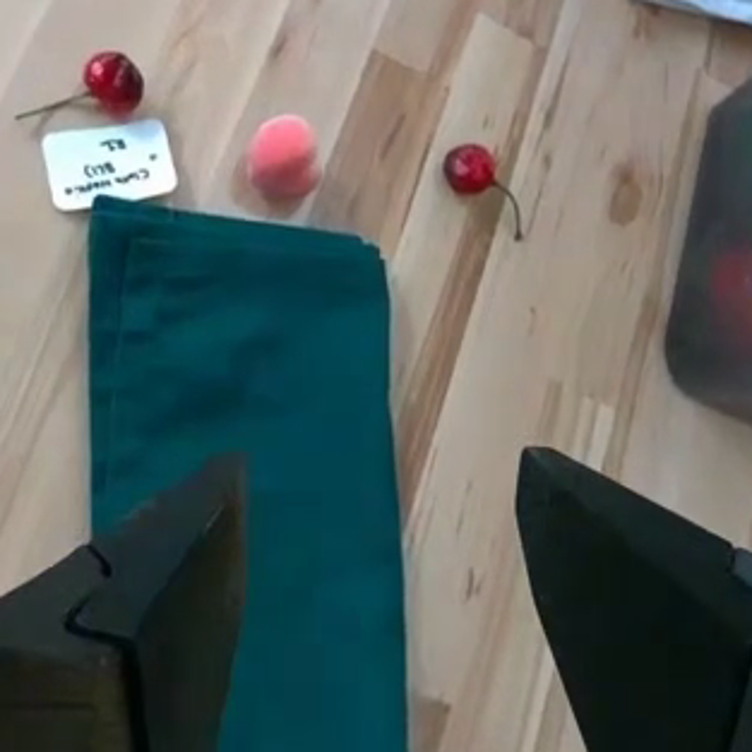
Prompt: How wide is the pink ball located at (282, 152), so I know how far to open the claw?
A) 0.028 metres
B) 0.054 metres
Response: A

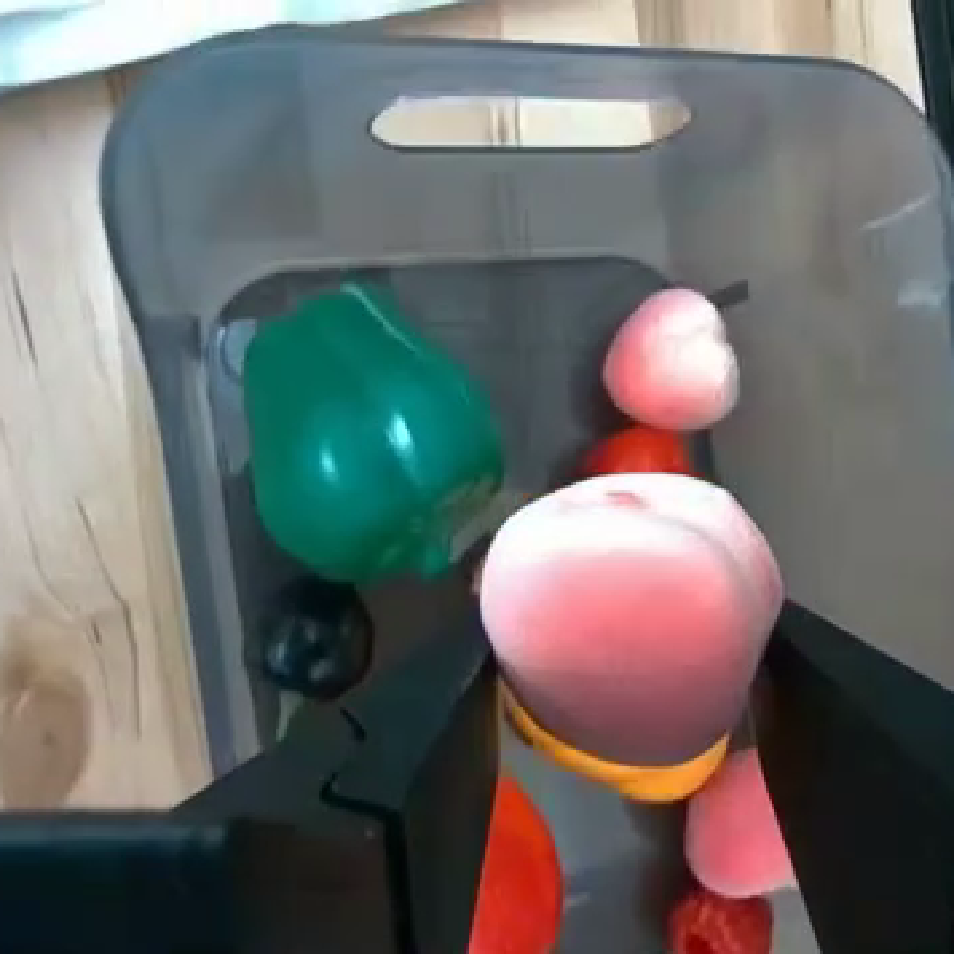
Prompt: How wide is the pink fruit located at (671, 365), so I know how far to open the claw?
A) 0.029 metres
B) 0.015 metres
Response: A

